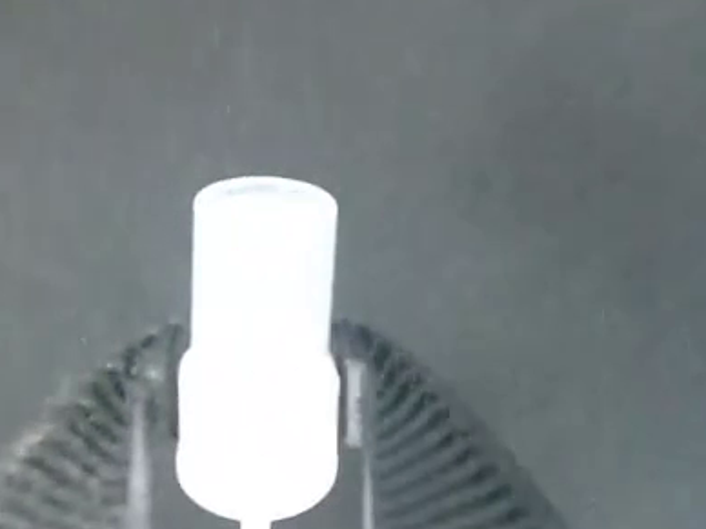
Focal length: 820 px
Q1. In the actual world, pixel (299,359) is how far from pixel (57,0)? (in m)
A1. 0.139 m

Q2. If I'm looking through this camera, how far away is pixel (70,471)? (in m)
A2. 0.096 m

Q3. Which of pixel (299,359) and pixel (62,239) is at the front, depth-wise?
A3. pixel (299,359)

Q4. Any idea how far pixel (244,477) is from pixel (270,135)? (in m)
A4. 0.129 m

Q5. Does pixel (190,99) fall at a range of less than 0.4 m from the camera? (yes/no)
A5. yes

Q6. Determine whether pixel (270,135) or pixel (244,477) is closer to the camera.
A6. pixel (244,477)

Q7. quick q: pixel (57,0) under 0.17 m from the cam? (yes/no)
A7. no

